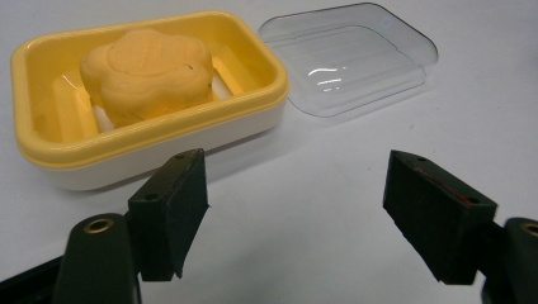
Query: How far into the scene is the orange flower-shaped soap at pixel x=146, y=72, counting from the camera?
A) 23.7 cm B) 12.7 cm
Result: B)
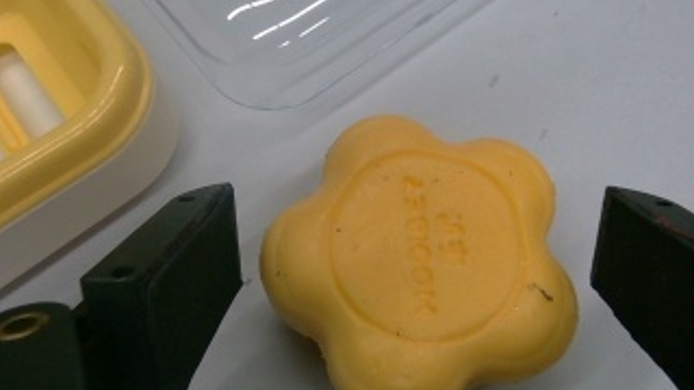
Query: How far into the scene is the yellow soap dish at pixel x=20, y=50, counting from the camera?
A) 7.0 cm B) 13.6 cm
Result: B)
